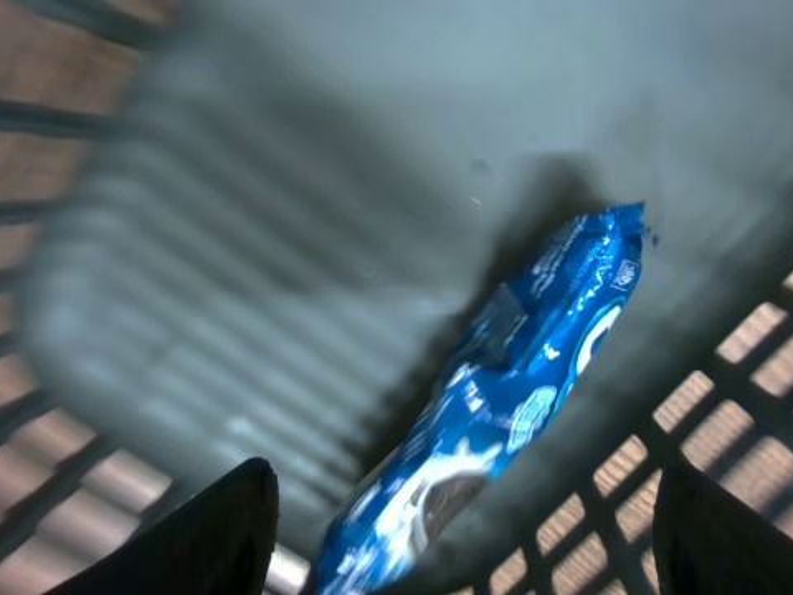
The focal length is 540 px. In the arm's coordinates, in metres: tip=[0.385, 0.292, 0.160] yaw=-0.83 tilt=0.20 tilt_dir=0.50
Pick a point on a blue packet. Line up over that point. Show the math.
Blue packet: at (527, 346)
Spot straight below the gripper: (439, 297)
Error right in the image ≈ 0.028 m
Error up in the image ≈ -0.003 m
Image right, in the arm's axes = (cos(yaw), sin(yaw)) = (cos(-0.83), sin(-0.83)) = (0.675, -0.738)
Image up, in the arm's axes = (-sin(yaw), cos(yaw)) = (0.738, 0.675)
Move = error right · image right + error up · image up = 0.028 · (0.675, -0.738) + (-0.003) · (0.738, 0.675) = (0.017, -0.023) m
Target = tip + move = (0.385, 0.292) + (0.017, -0.023) = (0.402, 0.269) m
Distance to move = √(0.017² + (-0.023)²) = 0.029 m
Already lined up (within 0.02 m)? 0.029 ≥ 0.02, so no
